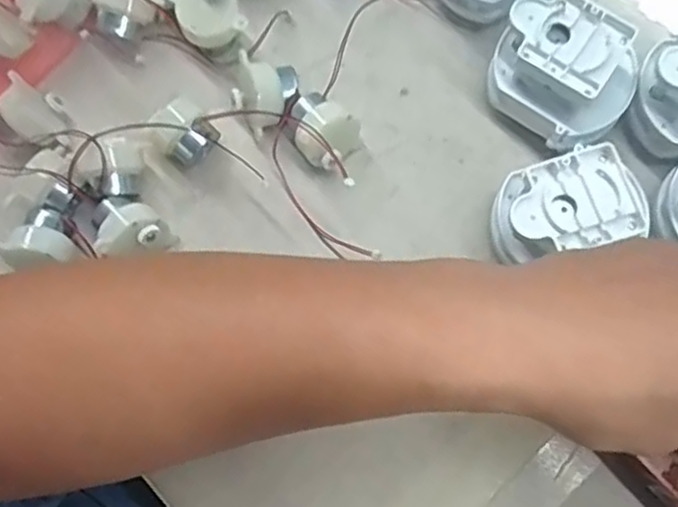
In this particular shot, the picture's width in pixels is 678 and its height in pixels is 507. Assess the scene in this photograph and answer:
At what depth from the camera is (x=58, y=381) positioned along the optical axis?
23.3cm

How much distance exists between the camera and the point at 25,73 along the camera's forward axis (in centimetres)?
37.1

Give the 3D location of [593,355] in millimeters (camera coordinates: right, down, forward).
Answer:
(79, 32, 210)

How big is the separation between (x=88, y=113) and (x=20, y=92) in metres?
0.048

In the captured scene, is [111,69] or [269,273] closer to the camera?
[269,273]

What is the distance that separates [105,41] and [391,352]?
257 millimetres

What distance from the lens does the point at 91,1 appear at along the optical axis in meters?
0.361

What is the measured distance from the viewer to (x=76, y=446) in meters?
0.255

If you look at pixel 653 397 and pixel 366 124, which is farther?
pixel 366 124

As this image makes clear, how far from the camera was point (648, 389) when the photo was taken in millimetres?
212

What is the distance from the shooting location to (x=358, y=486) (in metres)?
0.311

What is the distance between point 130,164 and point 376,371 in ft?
0.642

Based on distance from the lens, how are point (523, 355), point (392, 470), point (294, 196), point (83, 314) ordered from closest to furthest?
point (523, 355) < point (83, 314) < point (392, 470) < point (294, 196)

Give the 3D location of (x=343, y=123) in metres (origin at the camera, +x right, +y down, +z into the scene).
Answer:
(0.002, -0.064, 0.338)

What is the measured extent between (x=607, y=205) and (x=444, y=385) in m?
0.137

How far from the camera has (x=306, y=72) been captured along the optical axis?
1.241 ft

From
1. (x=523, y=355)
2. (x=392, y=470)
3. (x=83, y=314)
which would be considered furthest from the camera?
(x=392, y=470)

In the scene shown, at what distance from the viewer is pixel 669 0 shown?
382 millimetres

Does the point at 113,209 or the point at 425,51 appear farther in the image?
the point at 425,51

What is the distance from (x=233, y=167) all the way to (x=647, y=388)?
22.2 centimetres

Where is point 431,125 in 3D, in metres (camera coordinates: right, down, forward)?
(0.049, -0.069, 0.367)

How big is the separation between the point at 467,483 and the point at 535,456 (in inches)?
1.38

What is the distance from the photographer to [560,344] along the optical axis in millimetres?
211
